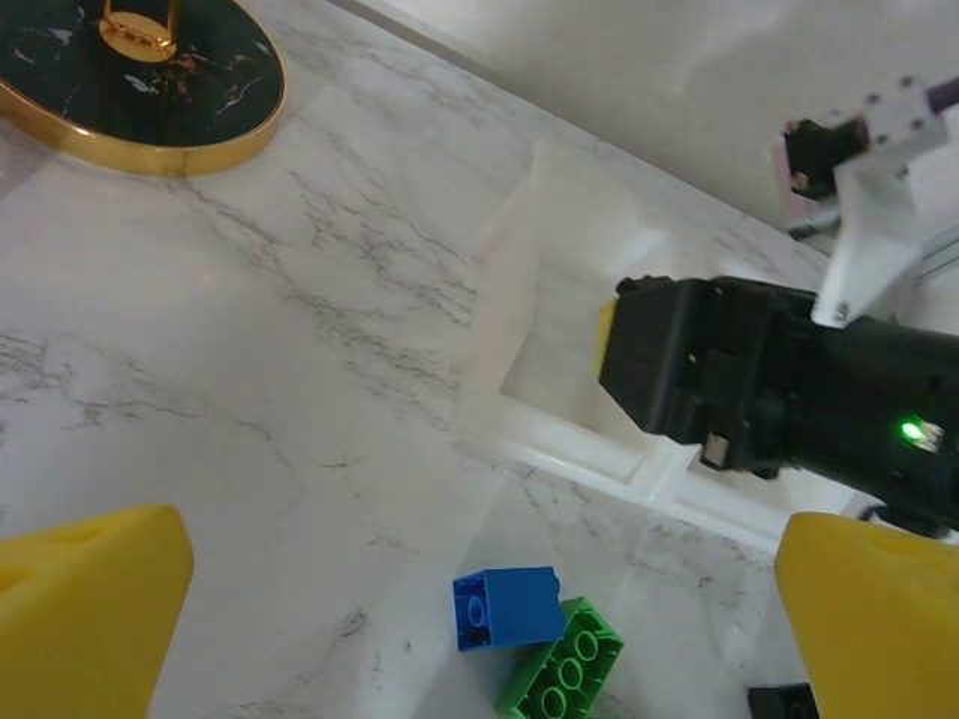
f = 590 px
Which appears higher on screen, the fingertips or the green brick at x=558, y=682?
In the shot, the fingertips appear higher than the green brick at x=558, y=682.

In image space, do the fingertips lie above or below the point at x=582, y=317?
The fingertips appear below the point at x=582, y=317 in the frame.

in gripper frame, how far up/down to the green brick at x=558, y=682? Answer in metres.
The up/down move of the end effector in its own frame that lines it up with the green brick at x=558, y=682 is 0.186 m down.

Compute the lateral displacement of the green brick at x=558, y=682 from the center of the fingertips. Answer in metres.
It's 0.034 m to the right.

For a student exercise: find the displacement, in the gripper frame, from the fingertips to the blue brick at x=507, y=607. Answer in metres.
Travel 0.010 m to the right, 0.149 m down and 0.101 m forward.

